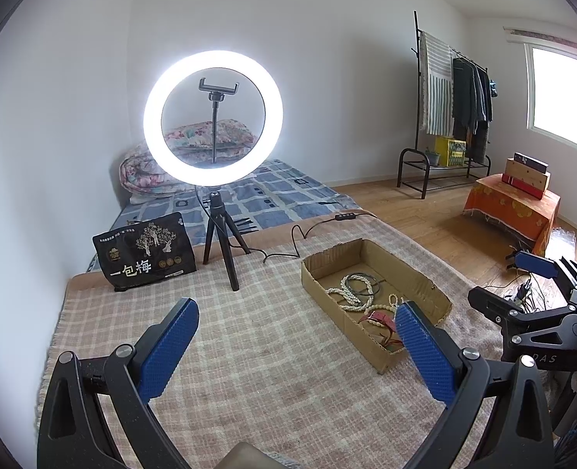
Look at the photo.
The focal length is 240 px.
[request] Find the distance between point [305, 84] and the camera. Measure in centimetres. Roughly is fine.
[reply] 153
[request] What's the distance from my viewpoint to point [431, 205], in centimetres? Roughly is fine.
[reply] 166
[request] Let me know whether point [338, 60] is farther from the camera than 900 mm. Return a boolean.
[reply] true
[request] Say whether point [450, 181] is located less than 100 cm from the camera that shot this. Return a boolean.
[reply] false
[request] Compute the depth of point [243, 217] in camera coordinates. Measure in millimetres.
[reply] 846
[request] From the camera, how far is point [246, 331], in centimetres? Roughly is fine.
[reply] 39
